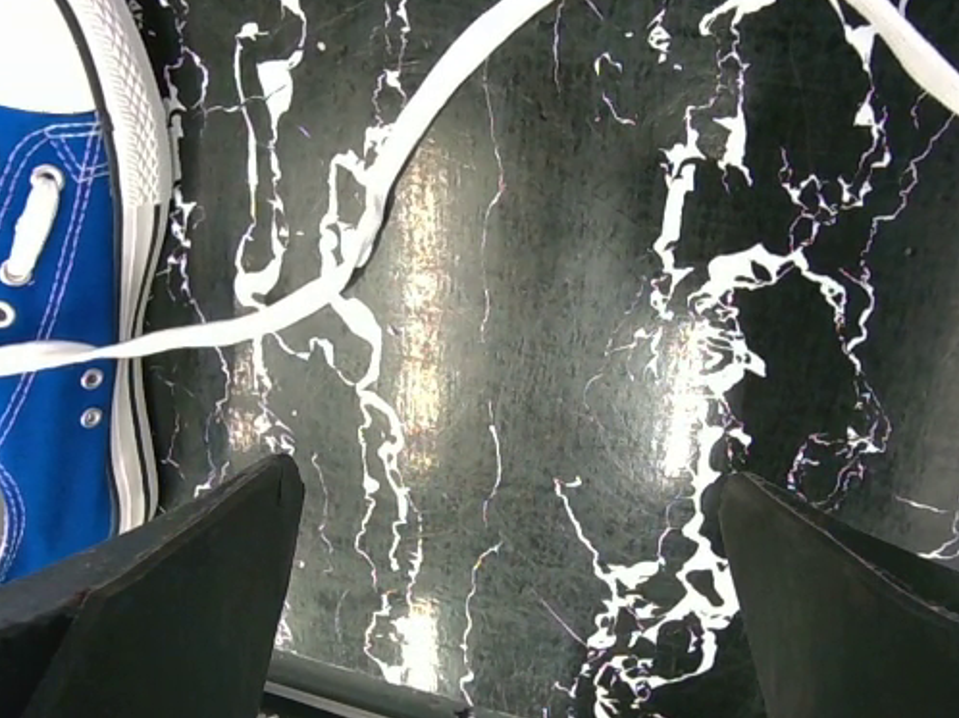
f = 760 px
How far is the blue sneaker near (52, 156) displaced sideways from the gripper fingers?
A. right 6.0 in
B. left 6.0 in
B
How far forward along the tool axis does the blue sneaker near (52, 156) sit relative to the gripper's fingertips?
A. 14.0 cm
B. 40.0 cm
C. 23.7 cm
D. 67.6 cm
A
